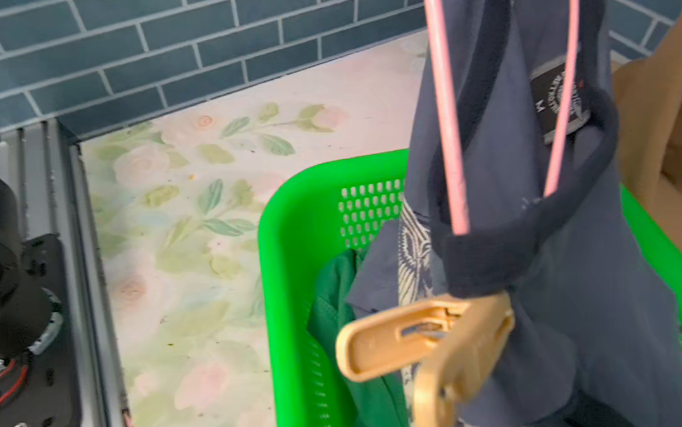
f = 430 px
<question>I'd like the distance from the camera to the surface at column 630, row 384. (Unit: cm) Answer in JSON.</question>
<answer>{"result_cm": 23.3}</answer>
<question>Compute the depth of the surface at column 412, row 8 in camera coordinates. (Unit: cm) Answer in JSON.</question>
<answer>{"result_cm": 73.0}</answer>
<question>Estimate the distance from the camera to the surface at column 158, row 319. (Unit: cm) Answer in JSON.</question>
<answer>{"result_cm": 36.5}</answer>
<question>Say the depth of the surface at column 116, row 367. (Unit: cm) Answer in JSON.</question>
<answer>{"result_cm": 33.7}</answer>
